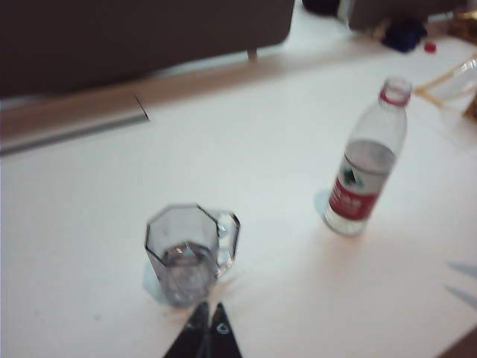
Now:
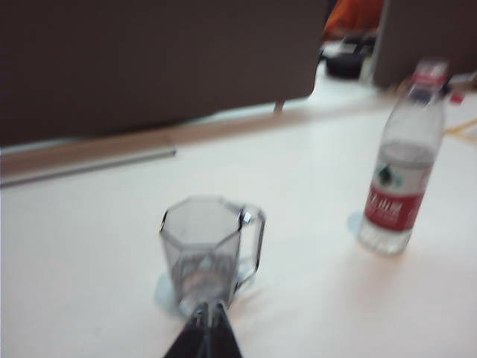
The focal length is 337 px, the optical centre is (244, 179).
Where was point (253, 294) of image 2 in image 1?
[230, 277]
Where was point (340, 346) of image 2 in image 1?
[301, 325]
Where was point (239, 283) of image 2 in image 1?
[218, 269]
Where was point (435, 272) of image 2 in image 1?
[384, 251]
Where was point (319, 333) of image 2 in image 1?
[285, 314]
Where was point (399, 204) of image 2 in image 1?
[360, 201]
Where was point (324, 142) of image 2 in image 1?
[298, 102]
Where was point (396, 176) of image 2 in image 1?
[359, 179]
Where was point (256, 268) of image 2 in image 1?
[232, 257]
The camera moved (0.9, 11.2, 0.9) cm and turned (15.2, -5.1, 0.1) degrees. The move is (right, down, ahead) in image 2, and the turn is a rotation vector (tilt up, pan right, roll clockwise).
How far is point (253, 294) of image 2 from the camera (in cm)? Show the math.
Same point in image 1: (230, 277)
Lens distortion: small
With the camera's turn undone = (230, 277) rotated by (-15.2, 5.1, -0.1) degrees = (261, 385)
Disparity in y = 385 - 294 = 91 px
Pixels from centre = 385 - 179 = 206 px
Depth = (focal length * move down - pixels from centre * move ahead) / disparity = (337 * 11.2 - 206 * 0.9) / 91 = (3774.4 - 185.4) / 91 = 3589 / 91 = 39.4 cm
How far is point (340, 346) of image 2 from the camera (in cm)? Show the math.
Same point in image 1: (301, 325)
Lens distortion: small
With the camera's turn undone = (301, 325) rotated by (-15.2, 5.1, -0.1) degrees = (346, 453)
Disparity in y = 453 - 346 = 107 px
Pixels from centre = 453 - 179 = 274 px
Depth = (focal length * move down - pixels from centre * move ahead) / disparity = (337 * 11.2 - 274 * 0.9) / 107 = (3774.4 - 246.6) / 107 = 3527.8 / 107 = 33.0 cm
